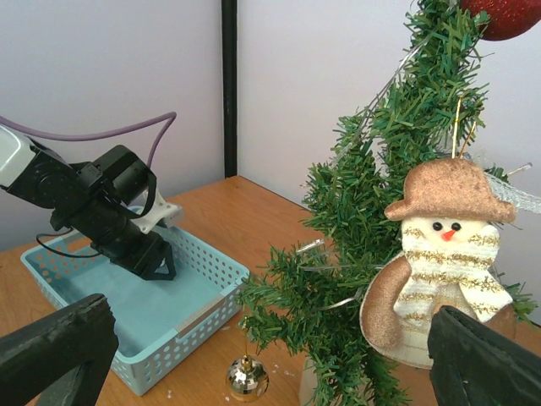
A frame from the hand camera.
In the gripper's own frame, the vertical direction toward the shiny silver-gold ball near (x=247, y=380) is down.
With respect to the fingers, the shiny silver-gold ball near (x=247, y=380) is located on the left.
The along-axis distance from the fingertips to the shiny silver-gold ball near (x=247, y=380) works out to 11 centimeters.
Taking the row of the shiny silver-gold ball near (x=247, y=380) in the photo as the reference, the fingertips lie above it.
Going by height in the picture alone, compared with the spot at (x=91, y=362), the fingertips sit higher.
